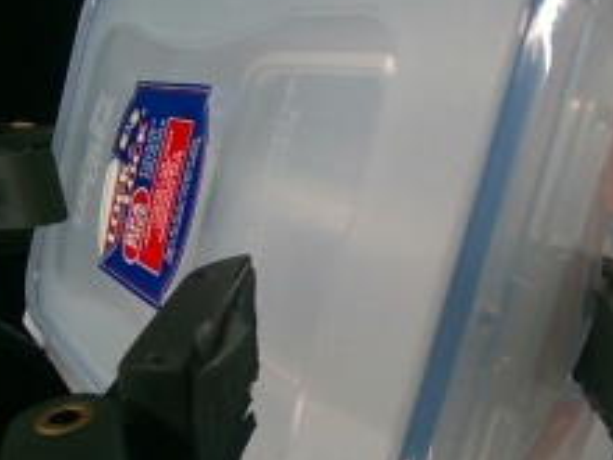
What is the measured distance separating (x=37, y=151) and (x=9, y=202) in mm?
18

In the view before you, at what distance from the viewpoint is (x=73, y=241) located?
20.8 centimetres

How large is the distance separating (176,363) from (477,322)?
0.040m

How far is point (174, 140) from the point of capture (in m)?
0.164

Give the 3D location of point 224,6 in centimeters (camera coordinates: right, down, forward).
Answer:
(-2.0, -5.5, 15.7)

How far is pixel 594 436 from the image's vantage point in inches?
5.01

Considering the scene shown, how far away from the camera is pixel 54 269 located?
8.55 inches

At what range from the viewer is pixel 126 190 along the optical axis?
183 mm

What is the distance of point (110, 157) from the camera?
196 mm

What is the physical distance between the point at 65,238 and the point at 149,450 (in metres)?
0.154

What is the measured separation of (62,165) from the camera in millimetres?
227

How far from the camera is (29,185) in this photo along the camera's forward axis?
0.192m

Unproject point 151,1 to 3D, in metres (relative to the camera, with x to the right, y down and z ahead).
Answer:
(-0.045, -0.068, 0.191)

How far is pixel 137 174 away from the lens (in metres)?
0.179

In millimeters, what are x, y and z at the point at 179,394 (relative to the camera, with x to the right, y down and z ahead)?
(-15, 20, 73)
